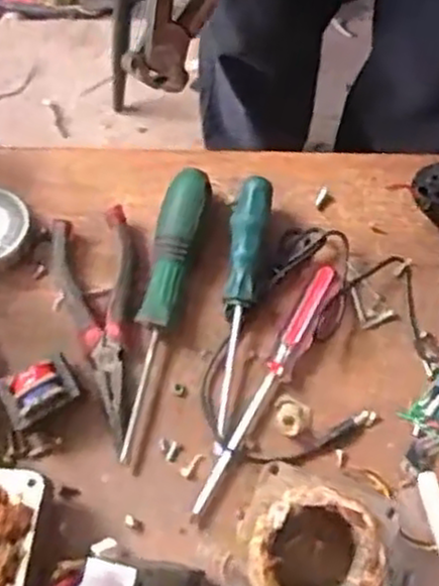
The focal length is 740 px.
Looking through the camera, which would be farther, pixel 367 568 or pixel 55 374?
pixel 55 374

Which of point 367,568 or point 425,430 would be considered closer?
point 367,568

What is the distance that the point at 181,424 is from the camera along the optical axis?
48.1cm

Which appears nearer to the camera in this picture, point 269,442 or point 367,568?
point 367,568

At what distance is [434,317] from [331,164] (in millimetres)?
135

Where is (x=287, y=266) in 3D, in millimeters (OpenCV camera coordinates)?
(46, -19, 492)

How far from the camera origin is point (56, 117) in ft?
4.285

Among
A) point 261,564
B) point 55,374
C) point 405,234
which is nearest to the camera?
point 261,564

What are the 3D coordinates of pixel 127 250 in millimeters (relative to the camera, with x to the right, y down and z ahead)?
(-61, -30, 498)

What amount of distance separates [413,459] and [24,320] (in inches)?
10.50

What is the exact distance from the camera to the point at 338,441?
476mm

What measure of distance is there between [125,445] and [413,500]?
178 millimetres

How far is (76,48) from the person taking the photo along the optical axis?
1.349 metres

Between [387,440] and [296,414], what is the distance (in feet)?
0.195

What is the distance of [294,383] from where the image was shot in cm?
48.7

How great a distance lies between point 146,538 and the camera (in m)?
0.463

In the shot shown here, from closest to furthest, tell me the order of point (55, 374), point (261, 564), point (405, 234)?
1. point (261, 564)
2. point (55, 374)
3. point (405, 234)

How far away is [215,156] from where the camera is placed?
1.777 ft

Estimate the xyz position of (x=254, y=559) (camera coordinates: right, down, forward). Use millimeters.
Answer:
(19, 137, 408)

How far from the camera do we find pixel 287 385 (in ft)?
1.592

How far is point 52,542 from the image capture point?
0.459 metres

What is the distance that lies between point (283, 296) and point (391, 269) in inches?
3.00

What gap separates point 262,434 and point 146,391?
0.078m
